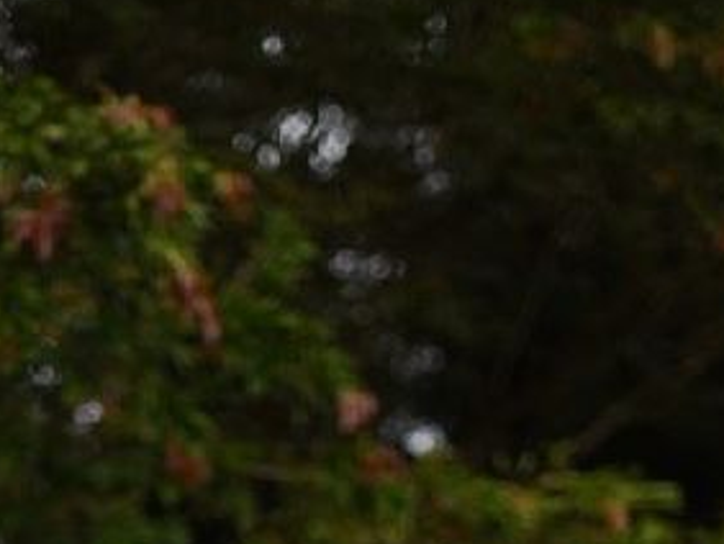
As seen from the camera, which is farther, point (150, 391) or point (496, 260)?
point (496, 260)

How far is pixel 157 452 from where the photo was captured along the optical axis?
646 inches

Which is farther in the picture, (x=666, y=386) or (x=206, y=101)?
(x=666, y=386)

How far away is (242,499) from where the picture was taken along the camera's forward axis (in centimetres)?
1693

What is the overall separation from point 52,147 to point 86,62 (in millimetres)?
2814

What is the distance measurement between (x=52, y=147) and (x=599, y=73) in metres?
3.45

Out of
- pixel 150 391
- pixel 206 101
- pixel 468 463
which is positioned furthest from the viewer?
pixel 468 463

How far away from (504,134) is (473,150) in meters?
0.57

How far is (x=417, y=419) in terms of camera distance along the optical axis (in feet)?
76.7

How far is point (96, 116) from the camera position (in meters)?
15.0

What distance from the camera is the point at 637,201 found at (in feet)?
65.2

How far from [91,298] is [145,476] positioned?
124 cm

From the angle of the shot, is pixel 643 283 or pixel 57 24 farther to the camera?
pixel 643 283

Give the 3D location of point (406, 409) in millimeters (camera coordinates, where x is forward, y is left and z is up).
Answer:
(23231, -168, -514)

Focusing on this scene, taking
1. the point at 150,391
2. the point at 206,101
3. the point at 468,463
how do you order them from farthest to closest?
1. the point at 468,463
2. the point at 206,101
3. the point at 150,391

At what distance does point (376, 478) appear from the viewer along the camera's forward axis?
17.7 meters

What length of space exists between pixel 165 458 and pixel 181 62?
2.10 m

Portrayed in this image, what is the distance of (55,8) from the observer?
696 inches

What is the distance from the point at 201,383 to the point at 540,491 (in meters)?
2.21

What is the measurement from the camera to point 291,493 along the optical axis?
18046 millimetres

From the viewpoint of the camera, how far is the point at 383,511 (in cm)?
1751

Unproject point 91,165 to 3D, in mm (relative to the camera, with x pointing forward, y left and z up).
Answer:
(14949, 653, 257)

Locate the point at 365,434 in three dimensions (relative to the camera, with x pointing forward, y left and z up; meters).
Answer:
(18.01, -0.01, -0.47)
